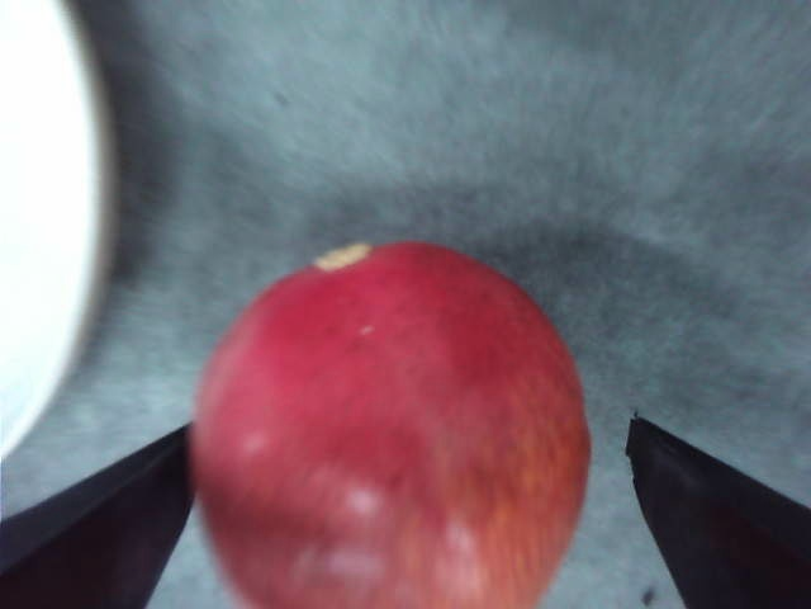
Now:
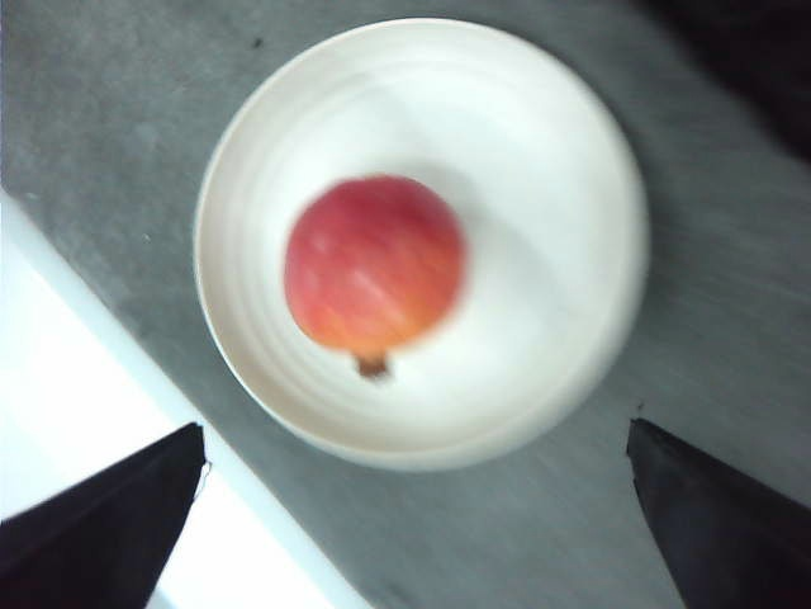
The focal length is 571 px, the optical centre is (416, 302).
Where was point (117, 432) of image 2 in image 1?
out of view
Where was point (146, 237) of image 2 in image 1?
out of view
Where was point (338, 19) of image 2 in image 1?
out of view
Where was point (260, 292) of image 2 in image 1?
out of view
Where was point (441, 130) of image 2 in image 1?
out of view
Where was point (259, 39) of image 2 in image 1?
out of view
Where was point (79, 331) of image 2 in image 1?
out of view
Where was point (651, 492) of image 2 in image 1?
on the gripper
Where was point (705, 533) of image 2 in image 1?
on the gripper
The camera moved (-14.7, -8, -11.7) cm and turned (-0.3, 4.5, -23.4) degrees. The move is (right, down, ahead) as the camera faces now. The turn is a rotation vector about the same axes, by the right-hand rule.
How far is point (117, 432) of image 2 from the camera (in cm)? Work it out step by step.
Match in image 1: out of view, so can't triangulate
Depth ≈ 30.6 cm
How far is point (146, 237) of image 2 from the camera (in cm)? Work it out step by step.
Match in image 1: out of view, so can't triangulate
Depth ≈ 29.5 cm
